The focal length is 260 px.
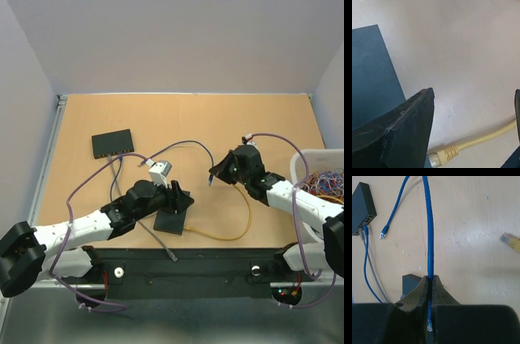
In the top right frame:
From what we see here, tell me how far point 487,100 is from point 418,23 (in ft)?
0.38

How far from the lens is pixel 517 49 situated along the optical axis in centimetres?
33.4

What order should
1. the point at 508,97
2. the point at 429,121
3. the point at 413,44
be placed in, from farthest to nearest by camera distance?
1. the point at 508,97
2. the point at 413,44
3. the point at 429,121

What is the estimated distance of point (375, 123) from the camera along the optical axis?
10.2cm

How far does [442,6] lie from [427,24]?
29 mm

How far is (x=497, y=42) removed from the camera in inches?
12.65

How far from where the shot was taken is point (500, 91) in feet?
1.02

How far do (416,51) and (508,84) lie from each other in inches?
4.84

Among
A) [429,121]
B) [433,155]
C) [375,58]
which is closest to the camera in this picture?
[429,121]

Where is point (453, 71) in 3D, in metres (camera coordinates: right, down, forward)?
(0.019, -0.013, 0.287)

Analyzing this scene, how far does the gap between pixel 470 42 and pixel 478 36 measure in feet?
0.05

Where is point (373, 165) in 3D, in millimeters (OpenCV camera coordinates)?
(-17, 22, 78)

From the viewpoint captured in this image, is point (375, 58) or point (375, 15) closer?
point (375, 58)

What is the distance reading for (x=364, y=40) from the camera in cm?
22.6

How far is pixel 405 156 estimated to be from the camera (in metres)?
0.11

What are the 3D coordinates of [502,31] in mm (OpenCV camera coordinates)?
(85, -67, 327)

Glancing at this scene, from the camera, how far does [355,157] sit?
0.226 feet

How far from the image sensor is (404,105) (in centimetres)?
12.1

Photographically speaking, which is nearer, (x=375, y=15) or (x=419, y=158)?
(x=419, y=158)

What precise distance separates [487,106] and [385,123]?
215 mm

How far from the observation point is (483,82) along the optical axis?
303 millimetres

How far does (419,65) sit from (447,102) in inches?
1.88
